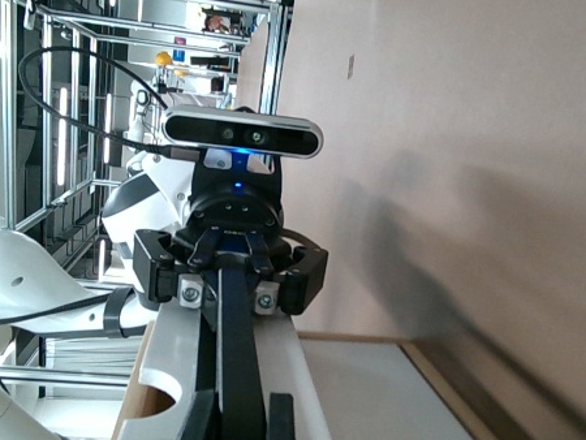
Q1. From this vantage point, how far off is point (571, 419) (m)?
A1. 0.226 meters or so.

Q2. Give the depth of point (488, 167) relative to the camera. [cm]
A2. Maybe 32.0 centimeters.

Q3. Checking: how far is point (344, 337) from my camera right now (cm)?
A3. The depth is 38.4 centimeters.

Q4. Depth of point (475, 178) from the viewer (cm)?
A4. That's 33.5 centimeters.

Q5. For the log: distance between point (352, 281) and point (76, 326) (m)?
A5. My estimate is 0.315 meters.

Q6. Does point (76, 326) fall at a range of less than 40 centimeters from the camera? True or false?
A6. False

